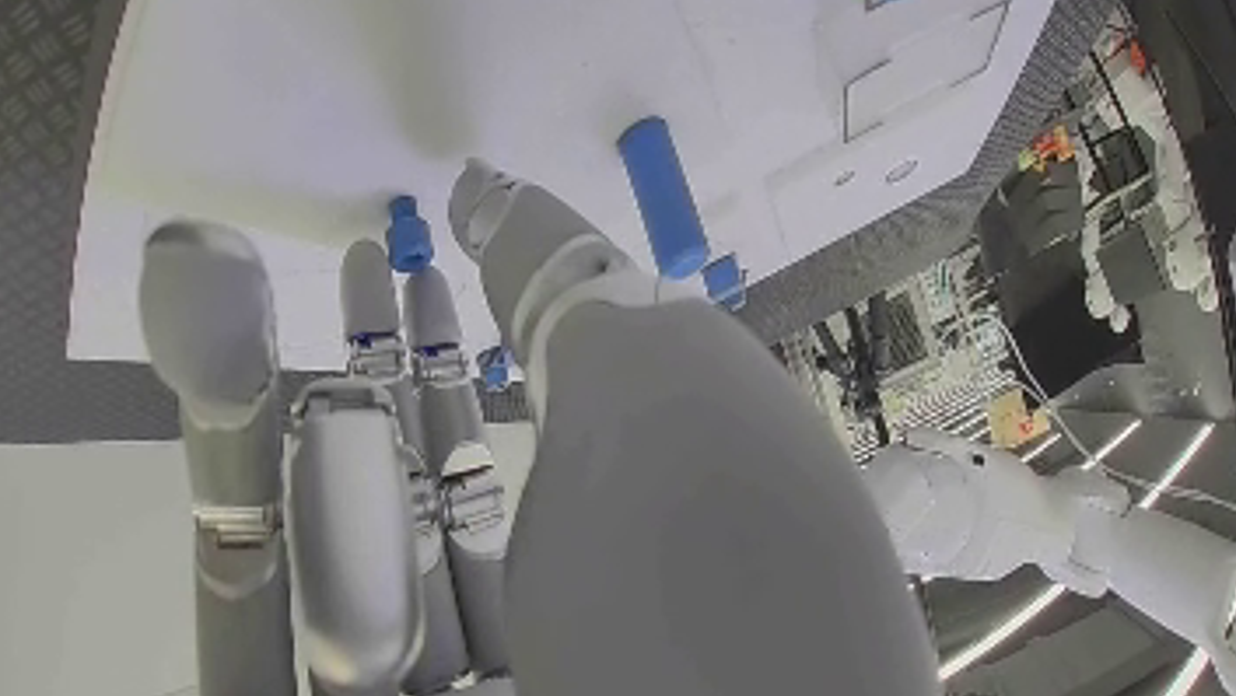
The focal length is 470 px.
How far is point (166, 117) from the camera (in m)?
0.081
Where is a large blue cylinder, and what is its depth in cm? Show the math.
Location: (660, 187)
Opposite edges: (639, 124), (689, 273)
Size in pixels = sqrt((689 - 639)^2 + (273 - 124)^2) = 157 px
Physical size ≈ 4.3 cm
Depth = focal length * physical size / size in pixels = 470 * 4.3 / 157 = 12.9 cm
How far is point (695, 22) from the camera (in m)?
0.114
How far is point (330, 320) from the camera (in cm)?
20.7
